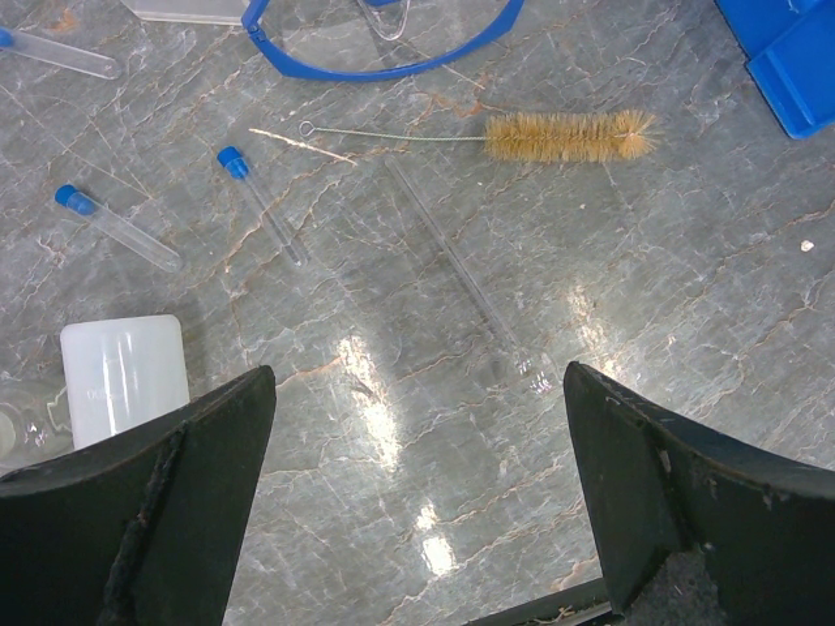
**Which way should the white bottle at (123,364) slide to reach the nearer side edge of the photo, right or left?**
left

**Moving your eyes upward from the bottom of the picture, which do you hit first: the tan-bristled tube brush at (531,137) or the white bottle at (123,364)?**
the white bottle

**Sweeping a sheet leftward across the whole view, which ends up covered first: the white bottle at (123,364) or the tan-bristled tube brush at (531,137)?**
the tan-bristled tube brush

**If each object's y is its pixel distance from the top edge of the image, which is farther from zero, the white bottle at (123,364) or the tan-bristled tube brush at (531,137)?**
the white bottle

